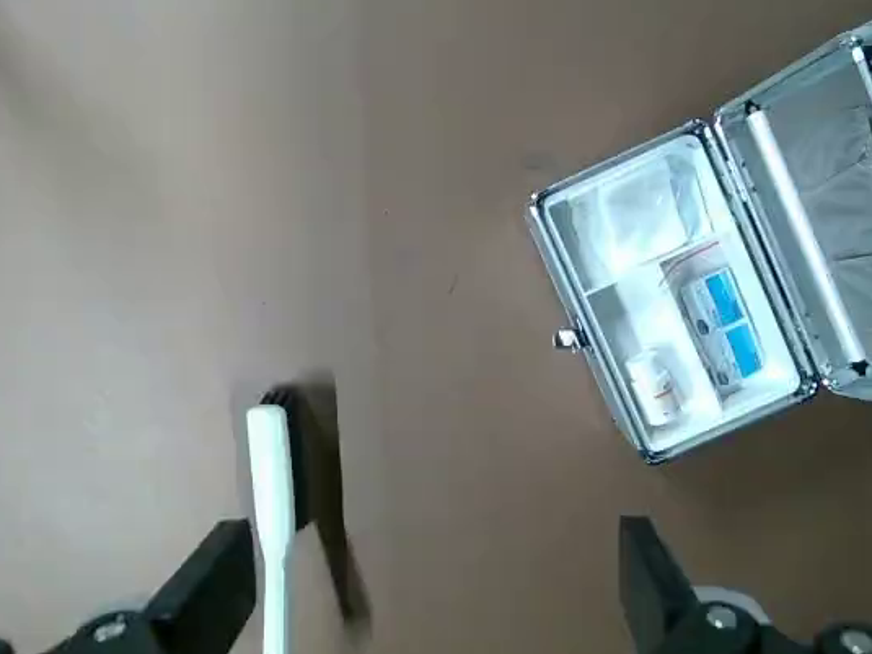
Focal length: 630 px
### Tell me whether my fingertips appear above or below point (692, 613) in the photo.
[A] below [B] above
[B]

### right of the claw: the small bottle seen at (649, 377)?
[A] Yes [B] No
[A]

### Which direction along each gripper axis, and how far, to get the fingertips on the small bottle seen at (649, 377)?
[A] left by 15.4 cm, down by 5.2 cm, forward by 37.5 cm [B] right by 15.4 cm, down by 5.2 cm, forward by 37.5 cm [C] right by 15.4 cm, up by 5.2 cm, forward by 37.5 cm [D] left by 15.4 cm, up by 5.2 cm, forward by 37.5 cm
[B]

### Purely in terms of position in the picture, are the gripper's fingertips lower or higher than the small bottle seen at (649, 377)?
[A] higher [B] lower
[B]

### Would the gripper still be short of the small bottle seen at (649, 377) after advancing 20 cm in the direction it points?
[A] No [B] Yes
[B]

